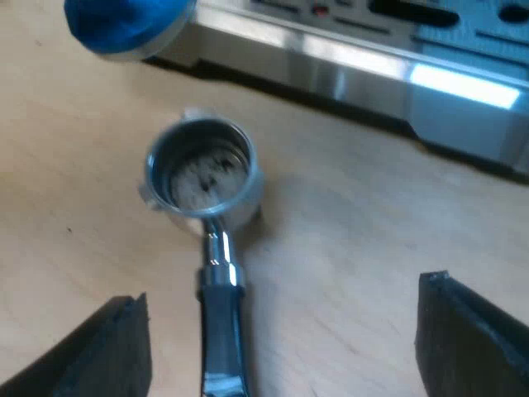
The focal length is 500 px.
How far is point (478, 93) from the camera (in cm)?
27.5
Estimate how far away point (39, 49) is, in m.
0.424
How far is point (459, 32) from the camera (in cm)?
29.4
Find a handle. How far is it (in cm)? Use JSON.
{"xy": [223, 355], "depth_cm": 24.5}
